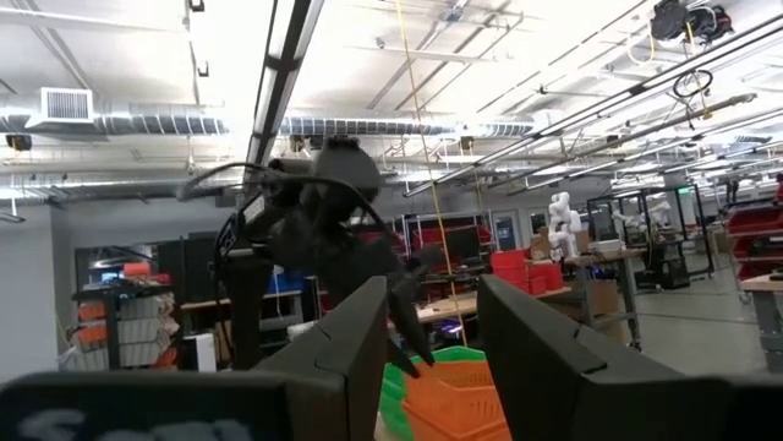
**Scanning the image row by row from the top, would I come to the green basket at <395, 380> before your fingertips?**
no

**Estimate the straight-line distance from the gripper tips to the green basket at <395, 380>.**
16.3 inches

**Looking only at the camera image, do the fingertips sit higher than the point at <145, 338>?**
yes

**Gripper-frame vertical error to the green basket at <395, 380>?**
down 11.7 inches

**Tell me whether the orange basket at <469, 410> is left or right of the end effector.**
right

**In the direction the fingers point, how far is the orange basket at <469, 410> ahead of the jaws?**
6.6 inches

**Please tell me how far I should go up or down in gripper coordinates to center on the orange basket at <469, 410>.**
down 8.6 inches

